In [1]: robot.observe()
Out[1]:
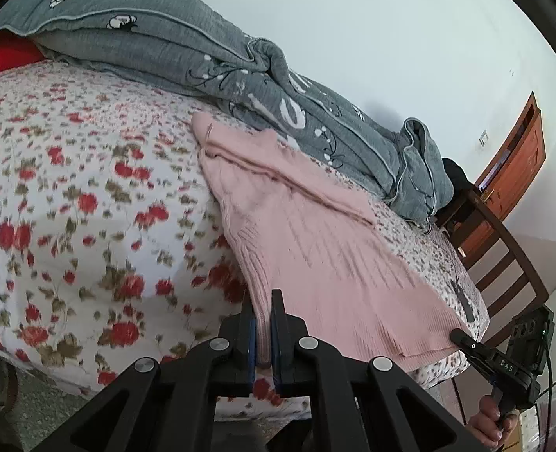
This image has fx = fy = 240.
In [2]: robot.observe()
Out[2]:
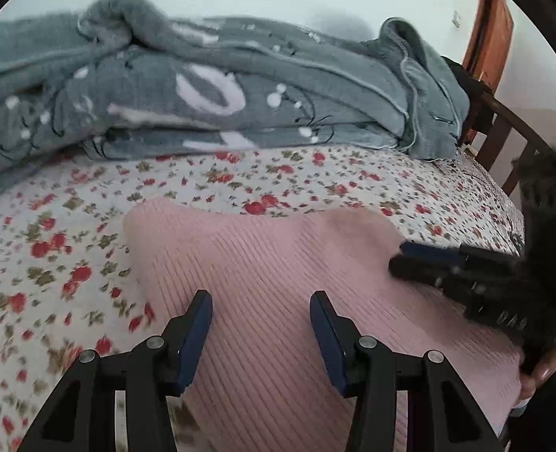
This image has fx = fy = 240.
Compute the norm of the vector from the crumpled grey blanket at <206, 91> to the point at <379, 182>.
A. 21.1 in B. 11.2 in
B. 11.2 in
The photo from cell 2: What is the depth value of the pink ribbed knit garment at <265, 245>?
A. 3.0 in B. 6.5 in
B. 6.5 in
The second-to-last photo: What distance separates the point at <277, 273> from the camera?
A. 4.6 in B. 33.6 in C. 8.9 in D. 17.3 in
C. 8.9 in
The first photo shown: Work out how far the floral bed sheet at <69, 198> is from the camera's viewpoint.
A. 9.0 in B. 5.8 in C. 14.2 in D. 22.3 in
B. 5.8 in
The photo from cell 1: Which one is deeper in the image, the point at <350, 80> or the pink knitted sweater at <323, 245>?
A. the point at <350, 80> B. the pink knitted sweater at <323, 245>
A. the point at <350, 80>
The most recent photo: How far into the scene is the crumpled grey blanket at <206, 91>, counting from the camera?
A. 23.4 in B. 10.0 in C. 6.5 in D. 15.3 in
B. 10.0 in
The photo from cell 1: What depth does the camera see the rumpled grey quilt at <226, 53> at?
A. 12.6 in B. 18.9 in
B. 18.9 in
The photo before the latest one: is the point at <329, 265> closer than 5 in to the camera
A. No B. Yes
A. No
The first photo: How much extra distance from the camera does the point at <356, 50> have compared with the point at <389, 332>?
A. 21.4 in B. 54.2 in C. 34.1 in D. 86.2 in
A. 21.4 in
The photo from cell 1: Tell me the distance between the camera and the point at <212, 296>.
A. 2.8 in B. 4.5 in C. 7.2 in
C. 7.2 in
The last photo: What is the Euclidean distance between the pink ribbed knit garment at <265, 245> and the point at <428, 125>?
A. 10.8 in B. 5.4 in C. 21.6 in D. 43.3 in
C. 21.6 in
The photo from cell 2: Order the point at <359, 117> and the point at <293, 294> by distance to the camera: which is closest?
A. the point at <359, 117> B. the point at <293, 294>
B. the point at <293, 294>
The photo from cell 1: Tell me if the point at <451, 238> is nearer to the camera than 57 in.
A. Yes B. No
A. Yes
